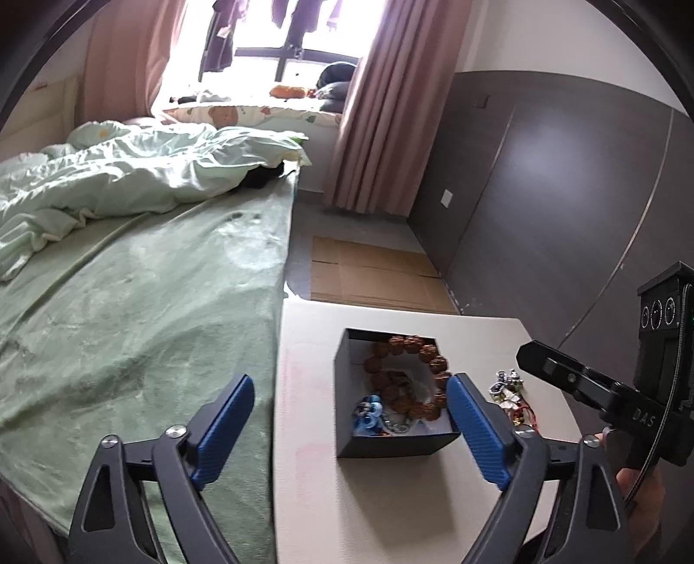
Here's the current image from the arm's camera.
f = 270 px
From the viewpoint of this photo, point column 249, row 250 is 43.7 cm away.
The distance from the camera to point column 410, row 302 is 115.5 cm.
From the viewpoint of this photo, point column 446, row 424 is 21.7 cm away.
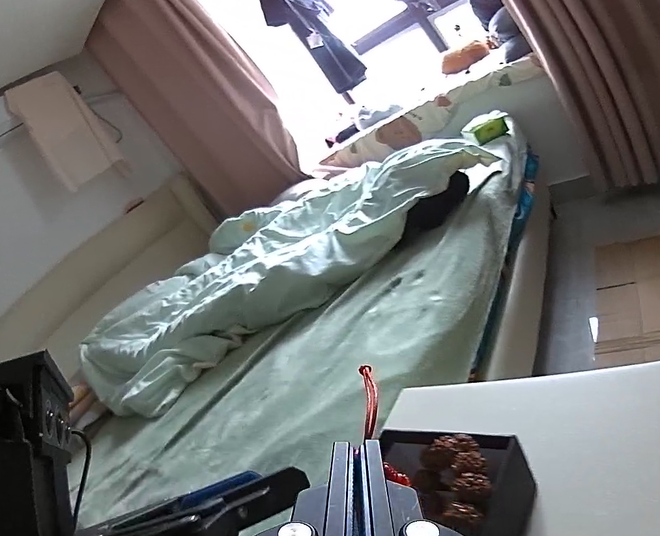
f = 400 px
From the viewpoint of this photo, point column 652, row 346 is 68.0 cm away.
The distance from the camera to point column 288, row 40 is 243.1 cm.
From the viewpoint of this photo, point column 571, row 215 is 140.0 cm away.
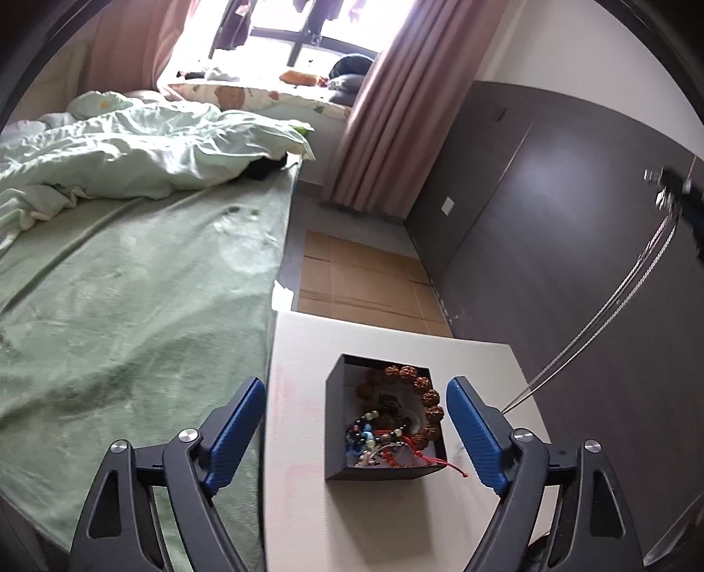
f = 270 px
From the viewpoint of this photo, point column 494, row 385 is 38.7 cm away.
The distance from the camera to point column 534, row 420 is 35.4 cm.
From the viewpoint of this photo, point column 477, row 459 is 7.7 cm away.
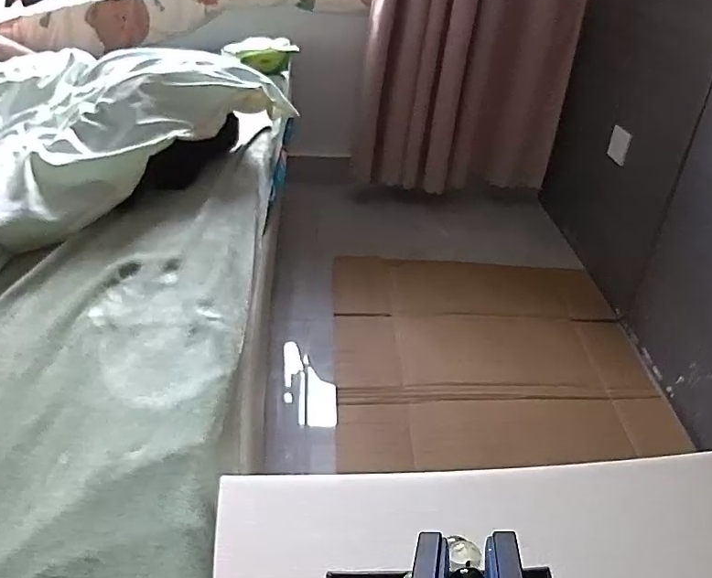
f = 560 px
From the viewpoint of this photo, point column 261, row 332 is 87.4 cm away.
The distance from the camera to point column 484, row 452 is 90.7 cm.
From the viewpoint of this photo, point column 412, row 89 is 150.1 cm away.
